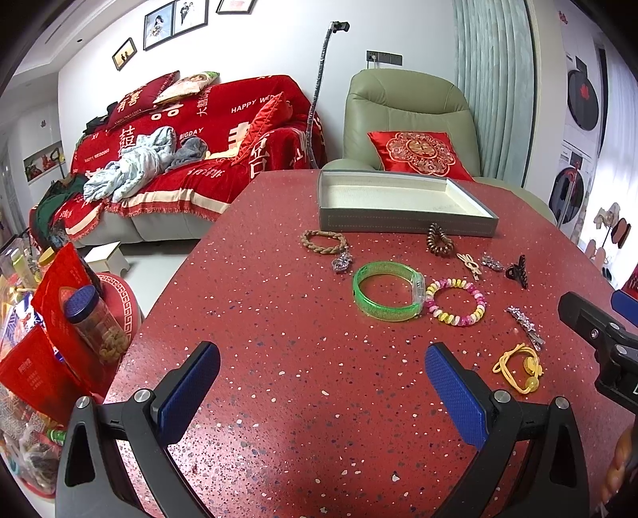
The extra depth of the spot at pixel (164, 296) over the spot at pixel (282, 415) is 9.1 cm.
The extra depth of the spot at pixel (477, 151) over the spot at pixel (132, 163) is 14.7 cm.
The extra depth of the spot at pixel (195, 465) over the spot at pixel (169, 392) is 4.5 cm.
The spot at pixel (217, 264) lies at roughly 28.8 cm from the camera.
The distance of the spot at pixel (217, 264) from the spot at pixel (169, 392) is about 24.2 cm.
